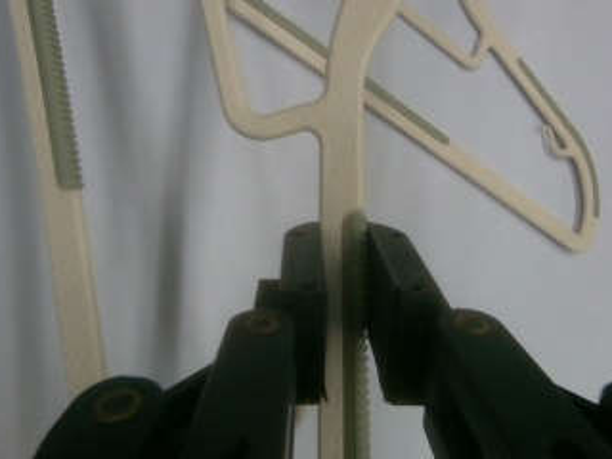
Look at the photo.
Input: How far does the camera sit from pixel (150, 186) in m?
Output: 0.17 meters
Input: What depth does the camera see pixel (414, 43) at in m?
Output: 0.22 meters
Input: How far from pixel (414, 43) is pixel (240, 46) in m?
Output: 0.10 meters
